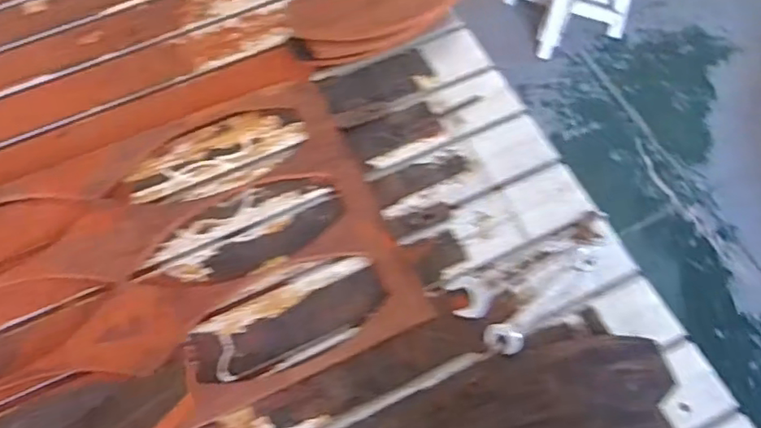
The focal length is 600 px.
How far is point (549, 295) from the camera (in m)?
0.787
